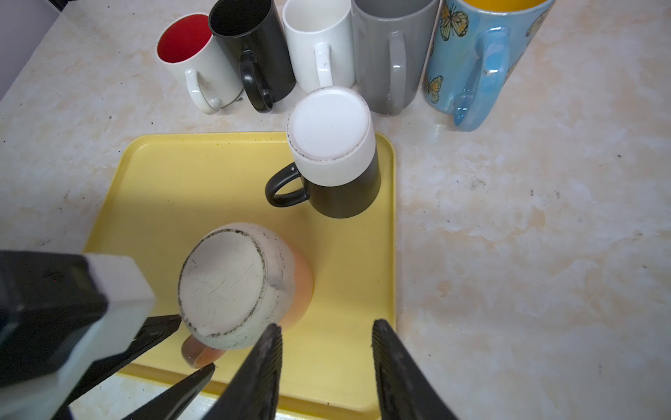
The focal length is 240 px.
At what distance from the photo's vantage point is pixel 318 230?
0.859ft

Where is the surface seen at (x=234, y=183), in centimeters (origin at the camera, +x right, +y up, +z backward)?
(-11.7, 1.9, -30.3)

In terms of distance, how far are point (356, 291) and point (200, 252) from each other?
145 mm

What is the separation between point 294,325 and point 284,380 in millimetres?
46

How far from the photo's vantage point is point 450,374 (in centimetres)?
20.2

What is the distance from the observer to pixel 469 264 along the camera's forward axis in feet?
0.75

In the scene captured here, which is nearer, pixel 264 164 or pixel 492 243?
pixel 492 243

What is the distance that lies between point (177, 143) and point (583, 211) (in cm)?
48.5

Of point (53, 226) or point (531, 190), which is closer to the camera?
point (531, 190)

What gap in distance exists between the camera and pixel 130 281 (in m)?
0.10

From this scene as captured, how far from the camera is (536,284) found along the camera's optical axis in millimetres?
213

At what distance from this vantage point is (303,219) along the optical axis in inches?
10.62

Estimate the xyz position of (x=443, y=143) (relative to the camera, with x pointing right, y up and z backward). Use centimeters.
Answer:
(13.8, 6.1, -27.3)

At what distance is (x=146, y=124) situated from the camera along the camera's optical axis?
1.222ft

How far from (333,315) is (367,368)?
0.163 feet

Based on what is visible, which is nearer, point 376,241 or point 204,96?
point 376,241

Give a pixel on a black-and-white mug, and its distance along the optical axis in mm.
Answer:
(338, 155), 172 mm

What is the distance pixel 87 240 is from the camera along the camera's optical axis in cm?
30.0
